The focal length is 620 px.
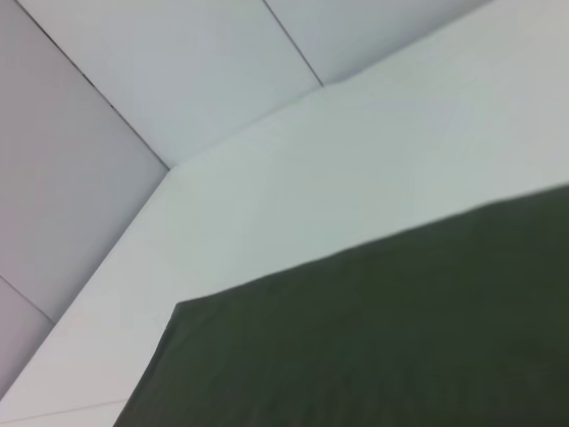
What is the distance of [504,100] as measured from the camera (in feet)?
2.00

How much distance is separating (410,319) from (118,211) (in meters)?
0.78

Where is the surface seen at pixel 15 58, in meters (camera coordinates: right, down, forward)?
(-0.444, -0.257, 1.049)

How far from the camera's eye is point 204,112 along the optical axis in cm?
111.9

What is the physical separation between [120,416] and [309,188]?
0.33m

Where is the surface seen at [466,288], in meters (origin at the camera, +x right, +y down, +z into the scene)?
(0.131, 0.054, 0.441)

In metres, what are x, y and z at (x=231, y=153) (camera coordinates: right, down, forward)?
(-0.090, -0.103, 1.061)

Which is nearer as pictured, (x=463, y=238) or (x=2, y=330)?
(x=463, y=238)

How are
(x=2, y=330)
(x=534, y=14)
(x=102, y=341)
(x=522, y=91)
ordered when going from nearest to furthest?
(x=522, y=91) < (x=534, y=14) < (x=102, y=341) < (x=2, y=330)

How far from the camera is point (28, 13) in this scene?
1086 millimetres

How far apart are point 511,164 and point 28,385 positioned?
687mm

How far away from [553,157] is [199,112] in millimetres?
743

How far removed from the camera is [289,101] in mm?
1048

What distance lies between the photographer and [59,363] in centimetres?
83.8

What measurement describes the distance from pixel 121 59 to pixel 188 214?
32.4 centimetres

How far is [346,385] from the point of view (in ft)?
1.46

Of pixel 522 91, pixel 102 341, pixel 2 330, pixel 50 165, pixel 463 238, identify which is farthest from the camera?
pixel 50 165

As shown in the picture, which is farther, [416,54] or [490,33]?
[416,54]

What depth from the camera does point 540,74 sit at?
23.70 inches

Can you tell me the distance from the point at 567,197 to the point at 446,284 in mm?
107

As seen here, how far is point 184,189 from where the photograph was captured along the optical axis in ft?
3.54

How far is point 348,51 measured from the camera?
949mm

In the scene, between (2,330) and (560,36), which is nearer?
(560,36)
